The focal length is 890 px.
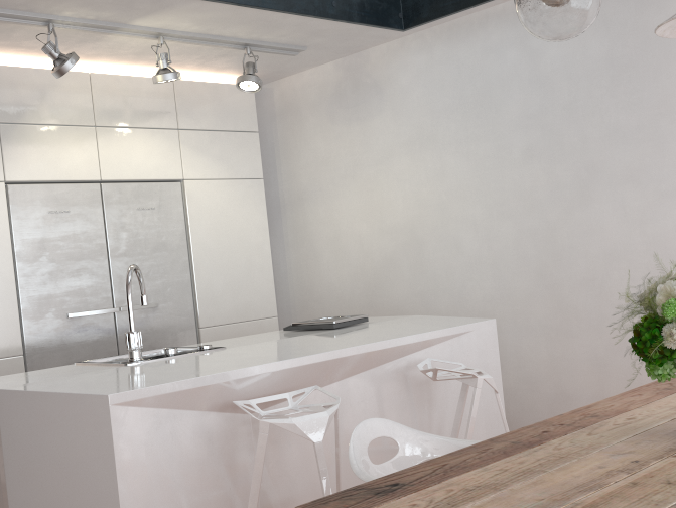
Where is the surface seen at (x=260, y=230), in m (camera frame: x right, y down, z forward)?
(-0.51, -0.15, 5.86)

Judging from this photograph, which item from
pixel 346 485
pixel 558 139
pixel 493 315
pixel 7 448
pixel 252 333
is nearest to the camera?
pixel 7 448

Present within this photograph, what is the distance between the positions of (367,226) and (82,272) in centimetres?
176

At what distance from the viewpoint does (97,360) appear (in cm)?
388

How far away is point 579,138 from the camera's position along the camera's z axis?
4.53 m

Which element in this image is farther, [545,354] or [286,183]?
[286,183]

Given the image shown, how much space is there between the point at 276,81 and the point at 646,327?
447 centimetres

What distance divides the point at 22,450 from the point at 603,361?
2.83m

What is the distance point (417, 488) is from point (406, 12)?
3741mm

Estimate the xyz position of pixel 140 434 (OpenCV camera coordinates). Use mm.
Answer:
(-662, 606, 2969)

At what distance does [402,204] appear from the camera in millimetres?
5400

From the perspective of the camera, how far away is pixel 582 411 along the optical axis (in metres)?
2.51

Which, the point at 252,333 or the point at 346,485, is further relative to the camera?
the point at 252,333

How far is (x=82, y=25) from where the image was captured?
432 cm

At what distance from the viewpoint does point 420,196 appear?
5.29 m

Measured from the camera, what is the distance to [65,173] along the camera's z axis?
493 cm

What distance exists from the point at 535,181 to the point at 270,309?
79.2 inches

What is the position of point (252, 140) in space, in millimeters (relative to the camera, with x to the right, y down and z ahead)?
(-562, -742, 5872)

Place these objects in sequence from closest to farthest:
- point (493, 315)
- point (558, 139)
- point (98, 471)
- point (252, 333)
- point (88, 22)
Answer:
point (98, 471), point (88, 22), point (558, 139), point (493, 315), point (252, 333)

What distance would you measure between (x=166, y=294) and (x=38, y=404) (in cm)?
232

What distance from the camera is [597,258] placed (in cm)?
450

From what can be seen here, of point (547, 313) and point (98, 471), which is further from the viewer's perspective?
point (547, 313)

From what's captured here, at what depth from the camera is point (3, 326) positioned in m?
4.60
